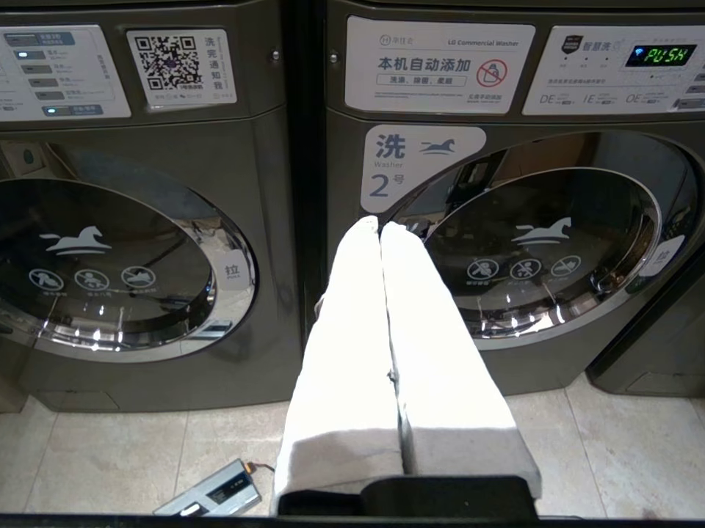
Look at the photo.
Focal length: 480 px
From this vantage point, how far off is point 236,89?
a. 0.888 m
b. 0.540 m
b
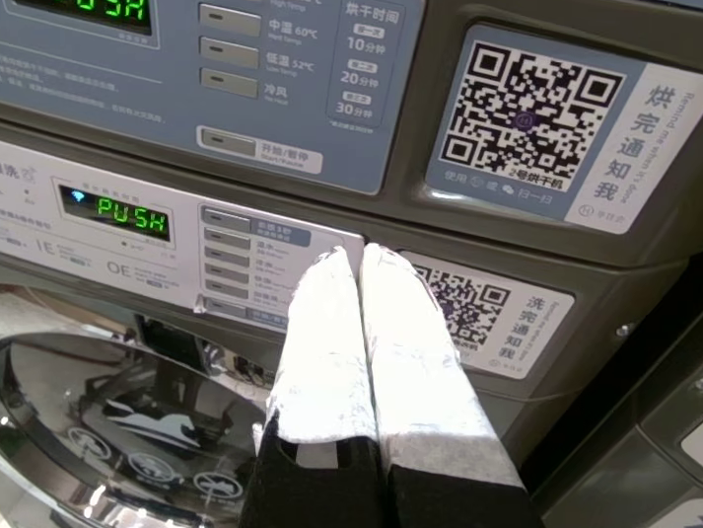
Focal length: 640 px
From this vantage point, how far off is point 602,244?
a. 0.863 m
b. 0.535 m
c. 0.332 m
c
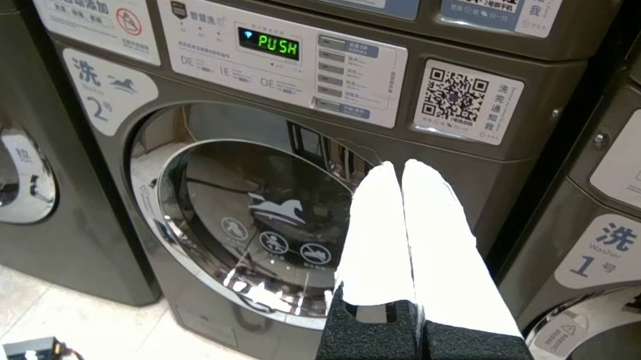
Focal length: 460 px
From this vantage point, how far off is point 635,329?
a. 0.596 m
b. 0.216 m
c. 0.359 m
a
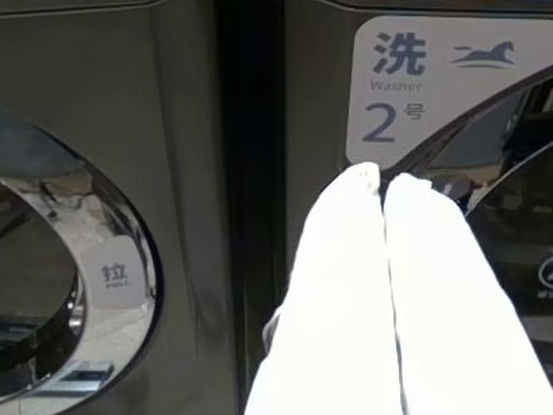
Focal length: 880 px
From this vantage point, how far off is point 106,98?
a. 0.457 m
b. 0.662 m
b
